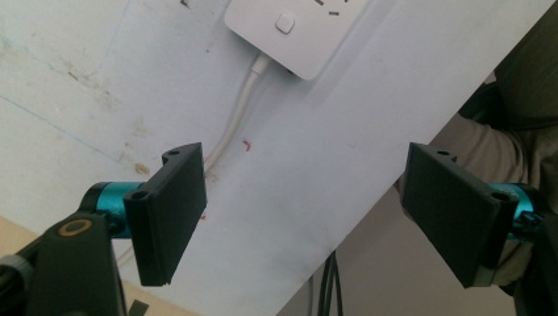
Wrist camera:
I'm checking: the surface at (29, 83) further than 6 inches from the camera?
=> Yes
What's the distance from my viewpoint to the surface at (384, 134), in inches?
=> About 10.8 inches
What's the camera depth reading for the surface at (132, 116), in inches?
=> About 10.8 inches
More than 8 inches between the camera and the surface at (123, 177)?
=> Yes
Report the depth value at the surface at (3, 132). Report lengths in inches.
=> About 11.2 inches
